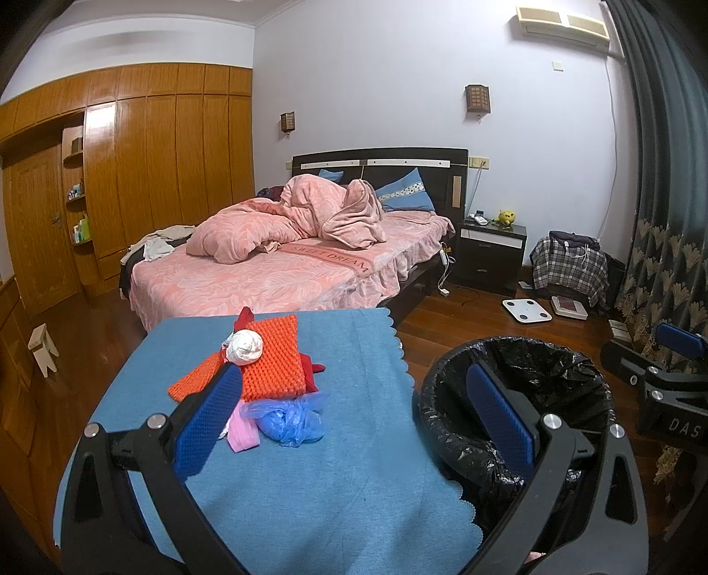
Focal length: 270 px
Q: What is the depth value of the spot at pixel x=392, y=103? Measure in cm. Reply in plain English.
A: I'd estimate 206 centimetres.
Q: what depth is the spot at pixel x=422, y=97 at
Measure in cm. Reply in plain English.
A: The spot at pixel x=422, y=97 sits about 189 centimetres away.
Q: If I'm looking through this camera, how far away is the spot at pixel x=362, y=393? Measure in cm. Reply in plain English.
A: The depth is 40 centimetres.
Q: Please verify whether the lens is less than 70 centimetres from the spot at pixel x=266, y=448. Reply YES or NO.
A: YES
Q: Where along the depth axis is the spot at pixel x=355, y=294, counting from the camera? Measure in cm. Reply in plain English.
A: Looks like 108 centimetres.
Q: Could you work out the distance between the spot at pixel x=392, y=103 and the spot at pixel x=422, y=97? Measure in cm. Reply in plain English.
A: I'd say 30 centimetres.
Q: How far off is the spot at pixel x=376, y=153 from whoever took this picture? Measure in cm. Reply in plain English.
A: Roughly 231 centimetres from the viewpoint.
